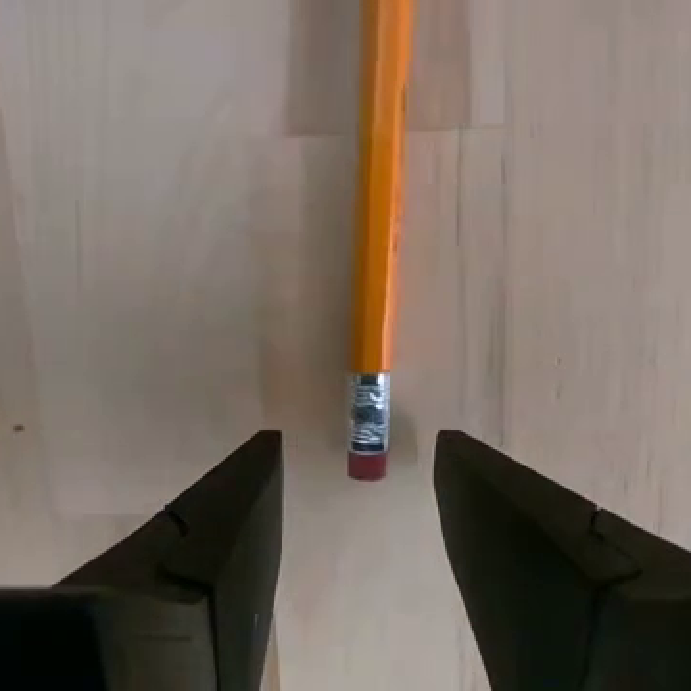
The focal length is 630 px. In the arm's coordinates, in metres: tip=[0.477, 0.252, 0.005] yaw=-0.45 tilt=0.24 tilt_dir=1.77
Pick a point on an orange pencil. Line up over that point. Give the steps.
Orange pencil: pixel (377, 192)
Where the gripper would land: (368, 453)
Gap right in the picture: about 0.001 m
Gap up in the picture: about 0.045 m
Picture right, in the arm's axes = (cos(yaw), sin(yaw)) = (cos(-0.45), sin(-0.45)) = (0.900, -0.435)
Picture up, in the arm's axes = (-sin(yaw), cos(yaw)) = (0.435, 0.900)
Move = gap right * picture right + gap up * picture up = 0.001 * (0.900, -0.435) + 0.045 * (0.435, 0.900) = (0.020, 0.040) m
Goal = tip + move = (0.477, 0.252) + (0.020, 0.040) = (0.497, 0.292) m
Distance to move = sqrt(0.020^2 + 0.040^2) = 0.045 m
Lined up already (within 0.02 m)? 0.045 >= 0.02, so no
